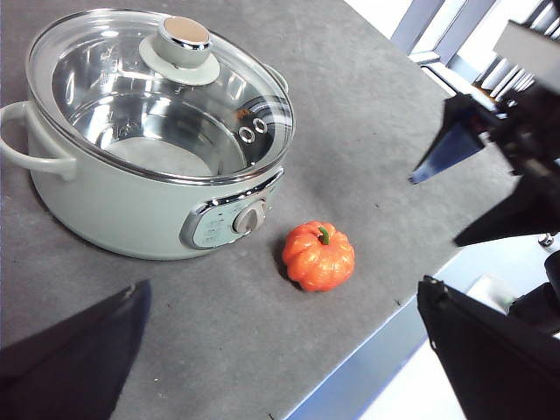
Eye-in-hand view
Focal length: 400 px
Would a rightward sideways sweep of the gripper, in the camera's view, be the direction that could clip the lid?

no

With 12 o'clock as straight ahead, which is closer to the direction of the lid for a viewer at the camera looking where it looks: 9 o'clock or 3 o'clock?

9 o'clock

